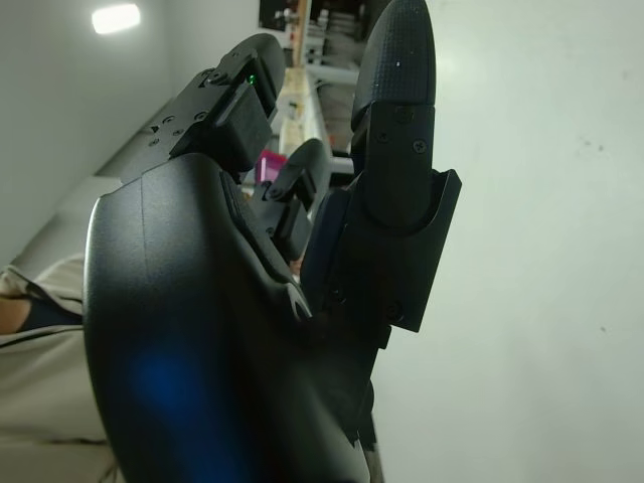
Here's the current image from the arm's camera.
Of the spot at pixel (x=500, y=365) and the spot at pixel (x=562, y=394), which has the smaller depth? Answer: The spot at pixel (x=562, y=394).
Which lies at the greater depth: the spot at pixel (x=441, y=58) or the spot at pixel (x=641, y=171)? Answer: The spot at pixel (x=441, y=58).
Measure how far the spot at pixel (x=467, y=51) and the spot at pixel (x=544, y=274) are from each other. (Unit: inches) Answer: 9.9 inches.
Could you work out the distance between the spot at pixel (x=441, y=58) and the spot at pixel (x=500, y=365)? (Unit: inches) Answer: 14.0 inches.
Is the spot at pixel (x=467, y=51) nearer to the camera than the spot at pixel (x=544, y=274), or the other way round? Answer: The spot at pixel (x=544, y=274).
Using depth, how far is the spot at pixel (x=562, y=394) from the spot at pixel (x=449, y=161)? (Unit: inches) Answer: 9.4 inches.
